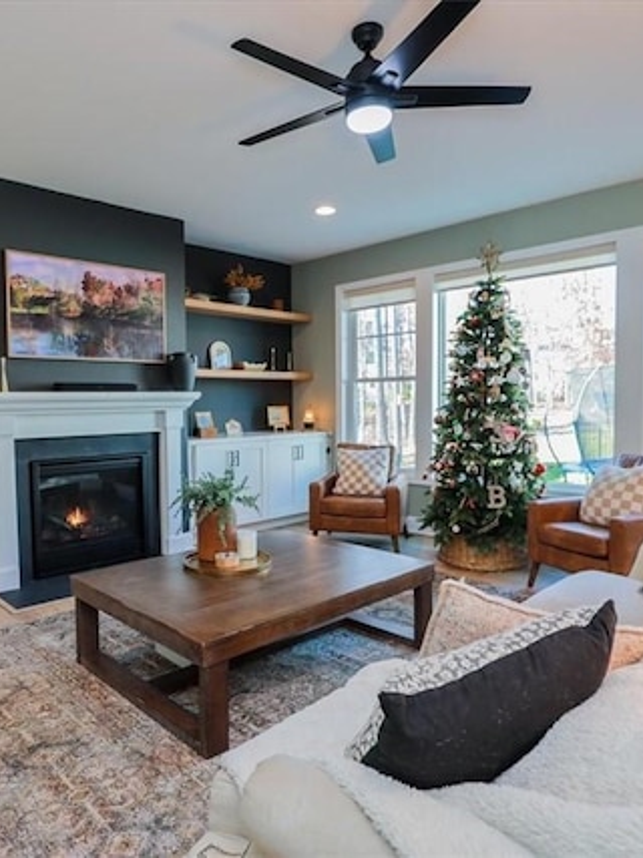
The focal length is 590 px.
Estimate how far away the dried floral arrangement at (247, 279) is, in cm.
577.3
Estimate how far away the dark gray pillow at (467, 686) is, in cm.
86.8
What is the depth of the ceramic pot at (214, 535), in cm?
279.9
